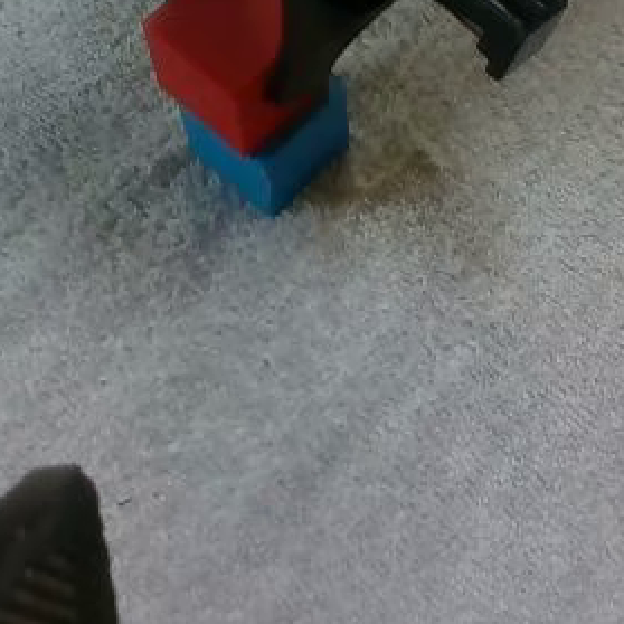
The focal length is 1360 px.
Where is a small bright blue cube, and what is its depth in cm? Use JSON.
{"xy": [269, 162], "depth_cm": 41.7}
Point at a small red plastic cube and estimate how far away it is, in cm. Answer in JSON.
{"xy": [215, 48], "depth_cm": 37.2}
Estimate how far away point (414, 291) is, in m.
0.429
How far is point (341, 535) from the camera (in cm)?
39.2
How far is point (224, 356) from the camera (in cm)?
42.4
